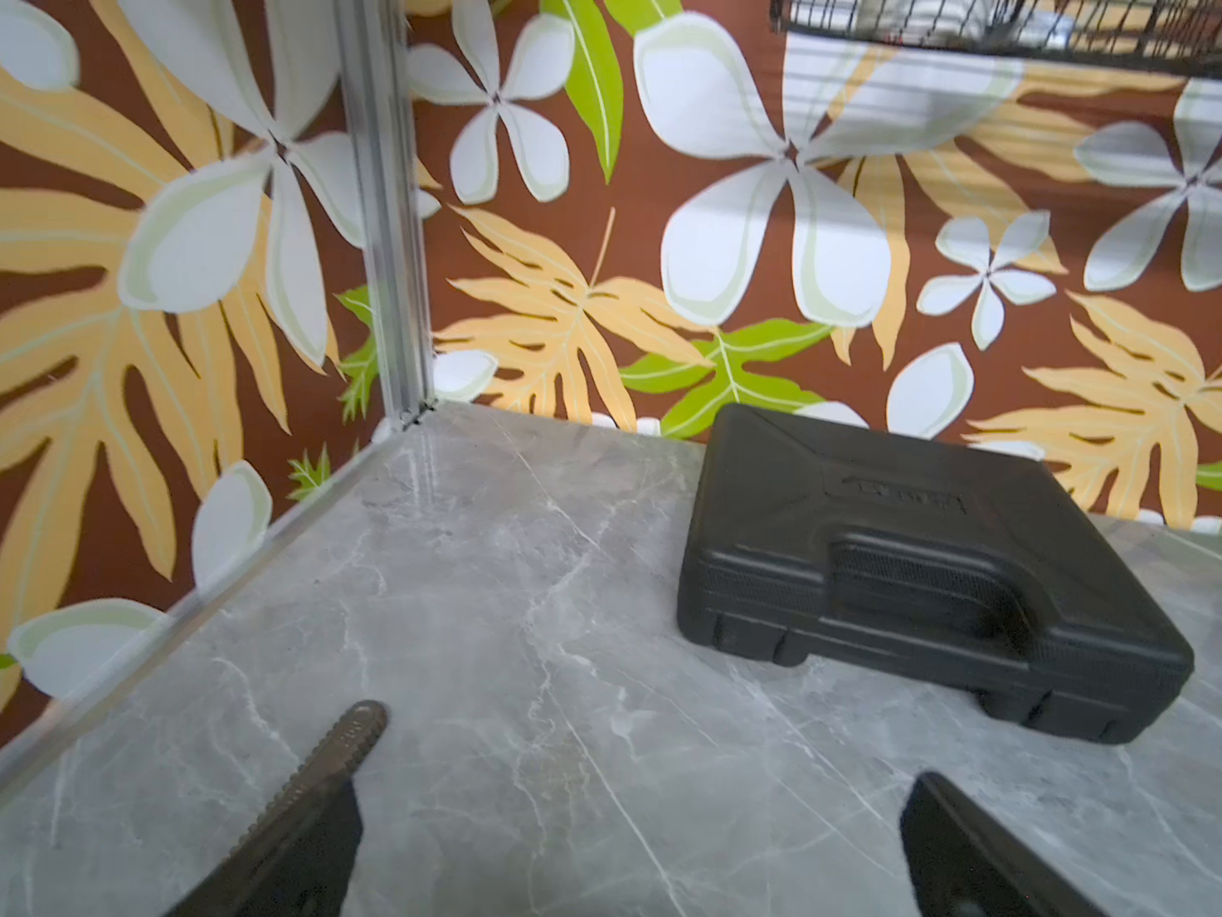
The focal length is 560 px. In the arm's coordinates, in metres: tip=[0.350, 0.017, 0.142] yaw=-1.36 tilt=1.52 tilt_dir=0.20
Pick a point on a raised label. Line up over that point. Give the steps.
Raised label: pixel (901, 499)
Going straight down, the gripper lands: below the image
Error right in the image ~ 0.167 m
Error up in the image ~ 0.222 m
Image right, in the arm's axes = (cos(yaw), sin(yaw)) = (cos(-1.36), sin(-1.36)) = (0.209, -0.978)
Image up, in the arm's axes = (-sin(yaw), cos(yaw)) = (0.978, 0.209)
Move = error right * image right + error up * image up = 0.167 * (0.209, -0.978) + 0.222 * (0.978, 0.209) = (0.252, -0.117) m
Target = tip + move = (0.350, 0.017) + (0.252, -0.117) = (0.602, -0.100) m
Distance to move = sqrt(0.252**2 + (-0.117)**2) = 0.278 m
Lined up to begin with (within 0.02 m)? 0.278 >= 0.02, so no
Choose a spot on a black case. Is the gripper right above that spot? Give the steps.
Black case: pixel (912, 569)
Going straight down, the gripper lands: below the image
Error right in the image ~ 0.158 m
Error up in the image ~ 0.177 m
Image right, in the arm's axes = (cos(yaw), sin(yaw)) = (cos(-1.36), sin(-1.36)) = (0.209, -0.978)
Image up, in the arm's axes = (-sin(yaw), cos(yaw)) = (0.978, 0.209)
Move = error right * image right + error up * image up = 0.158 * (0.209, -0.978) + 0.177 * (0.978, 0.209) = (0.206, -0.118) m
Target = tip + move = (0.350, 0.017) + (0.206, -0.118) = (0.556, -0.101) m
Distance to move = sqrt(0.206**2 + (-0.118)**2) = 0.237 m
Lined up (within 0.02 m)? 0.237 >= 0.02, so no
